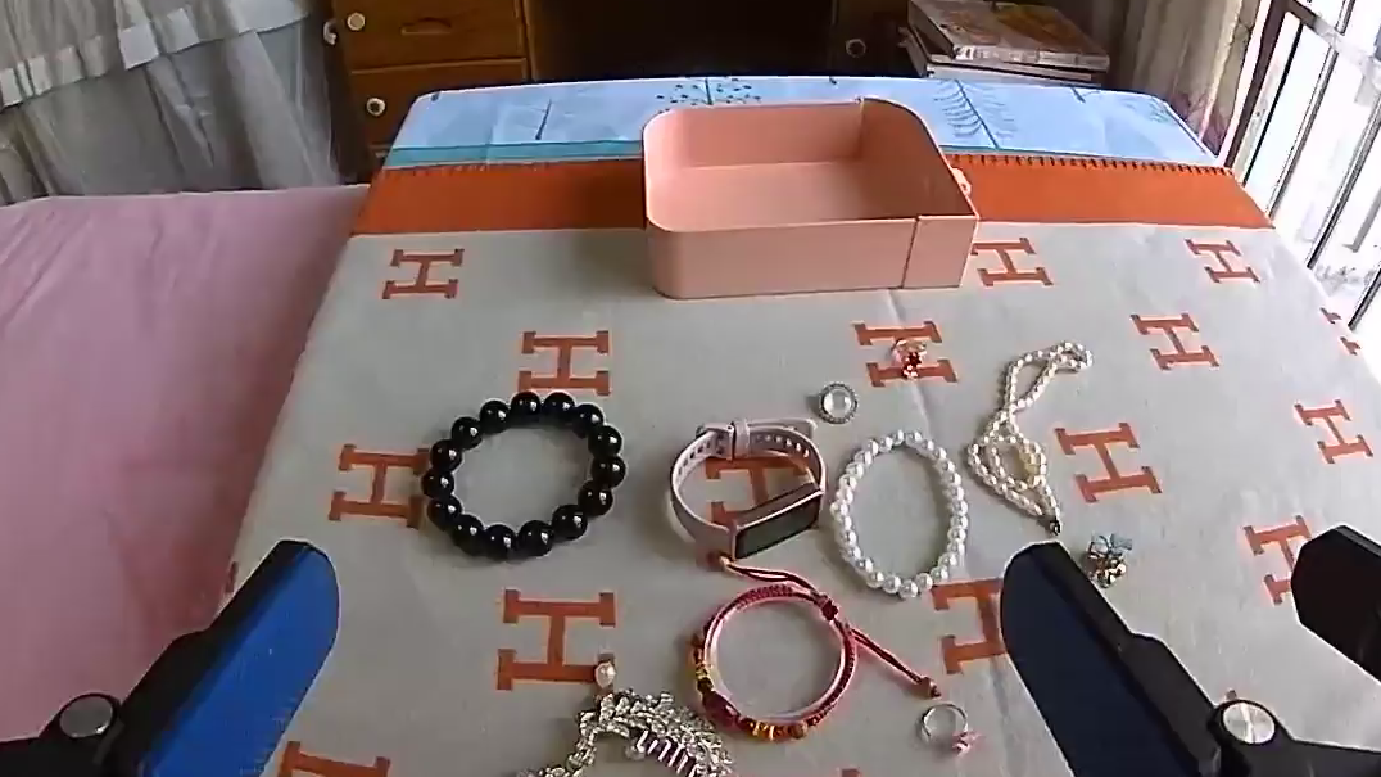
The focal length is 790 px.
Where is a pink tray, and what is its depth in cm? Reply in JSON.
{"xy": [840, 195], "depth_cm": 48.8}
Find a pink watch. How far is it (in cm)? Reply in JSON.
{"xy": [789, 514], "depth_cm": 30.8}
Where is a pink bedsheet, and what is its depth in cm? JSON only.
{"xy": [48, 468], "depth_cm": 50.2}
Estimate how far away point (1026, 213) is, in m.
0.476
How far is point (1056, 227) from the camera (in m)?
0.465
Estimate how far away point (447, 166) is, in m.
0.533
